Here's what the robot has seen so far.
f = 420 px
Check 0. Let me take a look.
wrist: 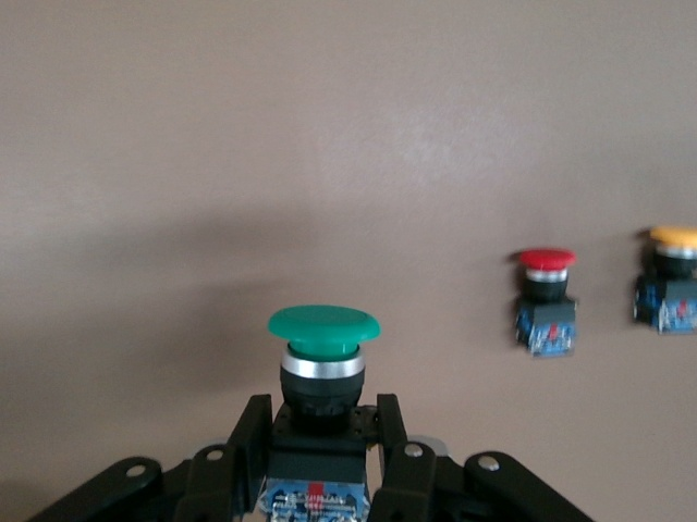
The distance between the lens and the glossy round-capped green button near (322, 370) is thirteen centimetres.
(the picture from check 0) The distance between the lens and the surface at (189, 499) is nine centimetres.
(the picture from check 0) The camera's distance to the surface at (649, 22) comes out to thirty centimetres.
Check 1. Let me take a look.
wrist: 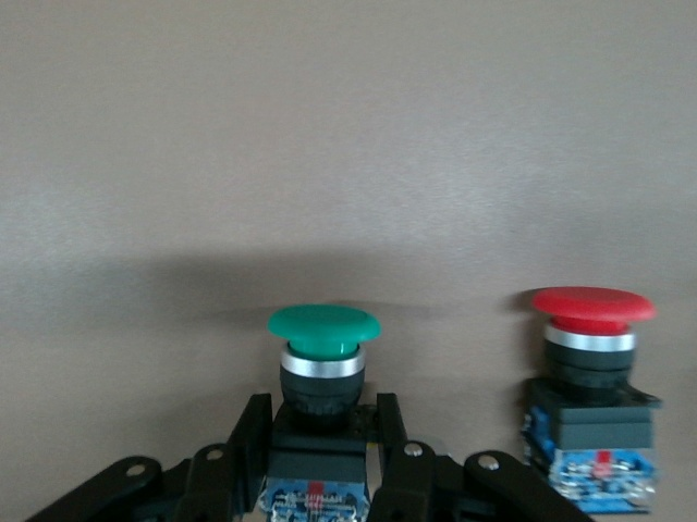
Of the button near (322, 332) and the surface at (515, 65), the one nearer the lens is the button near (322, 332).
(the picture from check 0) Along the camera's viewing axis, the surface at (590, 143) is thirty-one centimetres out.
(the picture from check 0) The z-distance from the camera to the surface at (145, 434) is thirty-four centimetres.
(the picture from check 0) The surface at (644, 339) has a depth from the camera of thirty-four centimetres.
